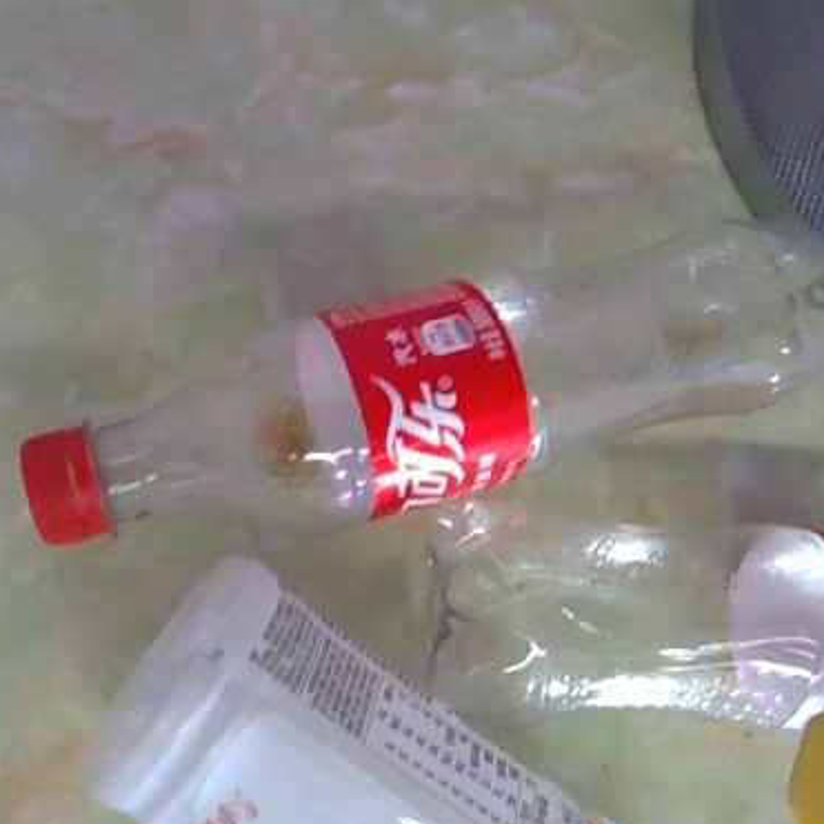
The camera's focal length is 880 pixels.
In a horizontally mirrored copy of this shot, the red label seen at (429, 358) sits on which side of the red cap seen at (61, 480), left or right? Answer: left
In the camera's image, would moving the red label seen at (429, 358) straight to the right head it toward the red cap seen at (61, 480)? Answer: no
